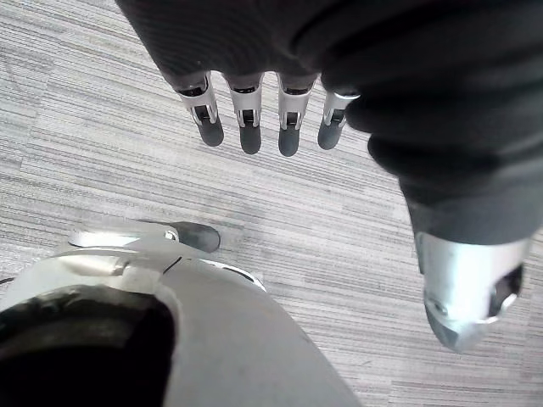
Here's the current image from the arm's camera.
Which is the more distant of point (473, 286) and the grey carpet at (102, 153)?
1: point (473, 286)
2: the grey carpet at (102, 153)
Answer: 2: the grey carpet at (102, 153)
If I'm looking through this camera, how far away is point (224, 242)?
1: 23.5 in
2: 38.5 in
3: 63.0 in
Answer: 1: 23.5 in
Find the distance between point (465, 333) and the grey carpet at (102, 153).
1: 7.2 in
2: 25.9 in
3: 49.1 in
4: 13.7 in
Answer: 2: 25.9 in
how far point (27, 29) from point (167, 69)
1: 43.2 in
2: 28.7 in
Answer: 2: 28.7 in
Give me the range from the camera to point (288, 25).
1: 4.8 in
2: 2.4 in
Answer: 2: 2.4 in
